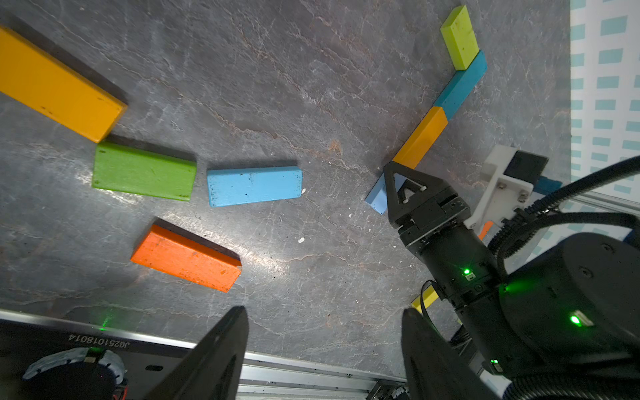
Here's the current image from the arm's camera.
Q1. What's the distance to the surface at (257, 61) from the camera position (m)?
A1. 0.191 meters

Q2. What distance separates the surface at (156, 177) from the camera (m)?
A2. 0.172 meters

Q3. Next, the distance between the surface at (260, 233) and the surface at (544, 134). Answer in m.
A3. 0.621 meters

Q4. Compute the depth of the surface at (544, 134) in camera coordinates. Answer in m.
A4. 0.485 meters

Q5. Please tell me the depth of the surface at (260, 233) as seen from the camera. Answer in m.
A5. 0.245 meters

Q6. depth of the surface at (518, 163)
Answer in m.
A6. 0.212 meters

